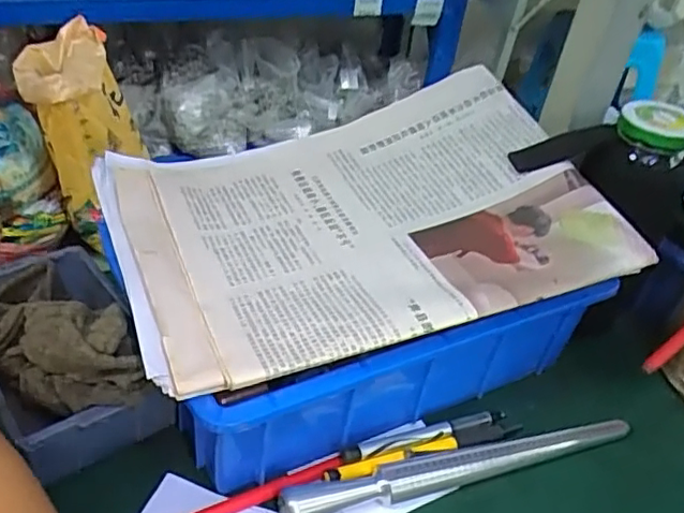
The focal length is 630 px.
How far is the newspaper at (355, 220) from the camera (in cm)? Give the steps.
Edge pixels: (141, 360), (634, 227)
True span ≈ 31.9 cm
Span in the image = √((634 - 141)² + (360 - 227)²) = 511 px
Depth = focal length × true span / span in the image = 630 × 31.9 / 511 = 39.3 cm
